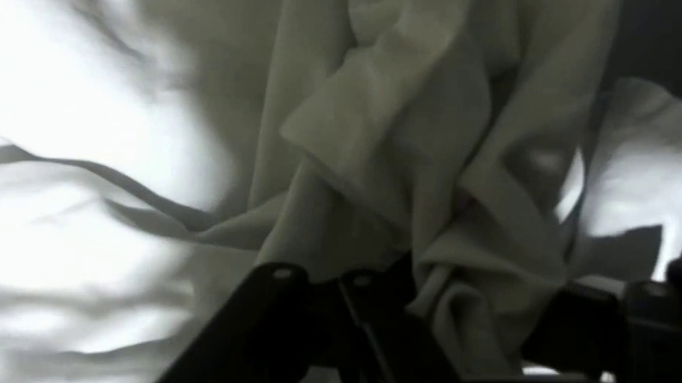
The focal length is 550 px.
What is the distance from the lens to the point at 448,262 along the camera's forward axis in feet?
0.400

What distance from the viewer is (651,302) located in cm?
10.5

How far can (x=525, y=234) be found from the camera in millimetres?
123

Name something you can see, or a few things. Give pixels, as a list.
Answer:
- cloth [383, 138]

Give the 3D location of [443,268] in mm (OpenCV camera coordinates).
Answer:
(23, 17, 122)

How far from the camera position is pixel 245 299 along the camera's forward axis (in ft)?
0.367

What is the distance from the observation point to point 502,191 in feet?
0.406

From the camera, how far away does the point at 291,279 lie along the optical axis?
11.8 cm

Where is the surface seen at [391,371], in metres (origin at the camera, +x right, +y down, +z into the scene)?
(0.008, 0.029, 0.088)

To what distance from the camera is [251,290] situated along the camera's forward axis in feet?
0.376

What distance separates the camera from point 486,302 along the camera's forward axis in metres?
0.120
